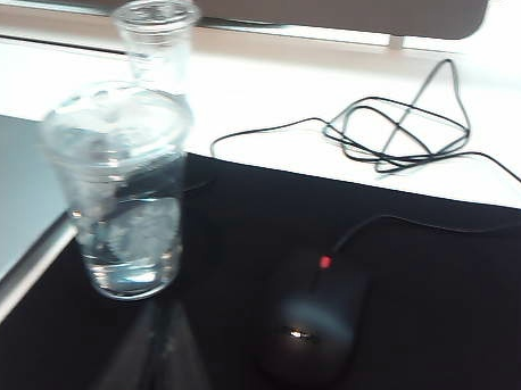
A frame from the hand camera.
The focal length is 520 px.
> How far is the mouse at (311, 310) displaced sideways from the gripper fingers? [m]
0.062m to the right
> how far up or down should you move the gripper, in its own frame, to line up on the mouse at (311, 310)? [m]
0.169m down
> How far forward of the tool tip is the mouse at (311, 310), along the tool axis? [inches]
about 5.5in
